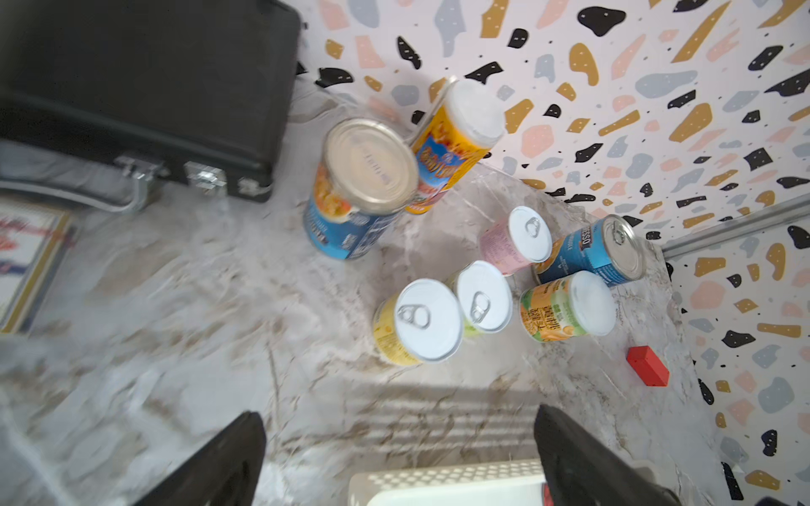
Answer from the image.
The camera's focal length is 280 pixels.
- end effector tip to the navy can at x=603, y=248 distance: 36.5 centimetres.
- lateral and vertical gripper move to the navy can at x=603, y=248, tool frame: Right 25.2 centimetres, down 5.6 centimetres.
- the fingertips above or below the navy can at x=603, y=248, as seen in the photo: Below.
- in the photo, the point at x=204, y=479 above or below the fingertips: Below.
